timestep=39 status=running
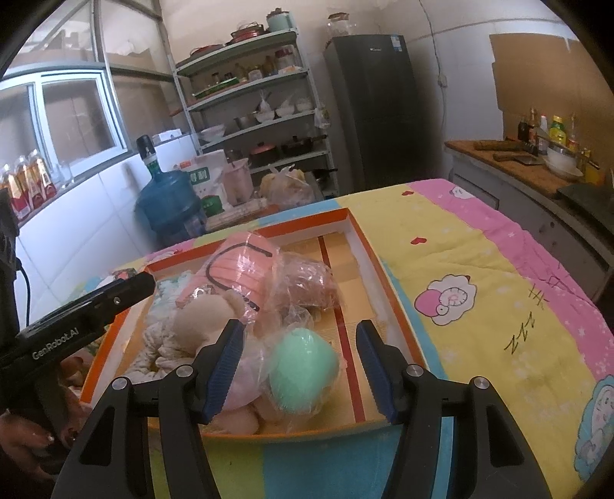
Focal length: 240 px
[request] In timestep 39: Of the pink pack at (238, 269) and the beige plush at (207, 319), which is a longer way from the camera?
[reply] The pink pack
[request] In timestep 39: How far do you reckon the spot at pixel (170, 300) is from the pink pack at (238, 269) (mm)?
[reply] 90 millimeters
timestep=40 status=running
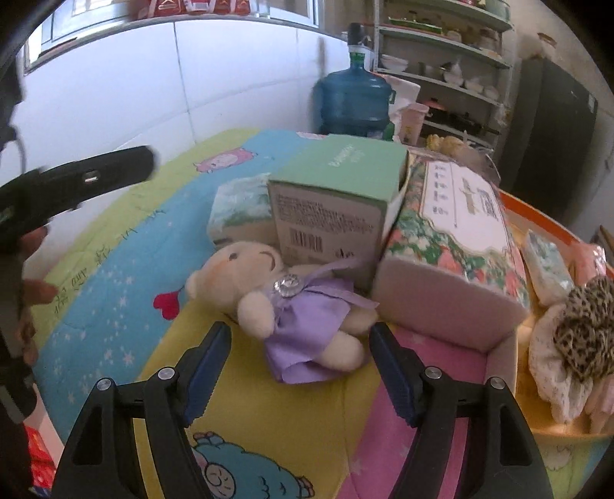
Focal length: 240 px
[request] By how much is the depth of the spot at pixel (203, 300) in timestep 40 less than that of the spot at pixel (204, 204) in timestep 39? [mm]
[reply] 1005 millimeters
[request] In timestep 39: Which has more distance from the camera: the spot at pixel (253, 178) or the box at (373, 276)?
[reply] The spot at pixel (253, 178)
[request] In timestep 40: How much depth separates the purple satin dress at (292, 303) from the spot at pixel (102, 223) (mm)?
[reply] 116 millimeters
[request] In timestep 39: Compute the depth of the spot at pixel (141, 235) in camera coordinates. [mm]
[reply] 842 millimeters
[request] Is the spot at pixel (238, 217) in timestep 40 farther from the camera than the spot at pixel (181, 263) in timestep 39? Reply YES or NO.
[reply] NO
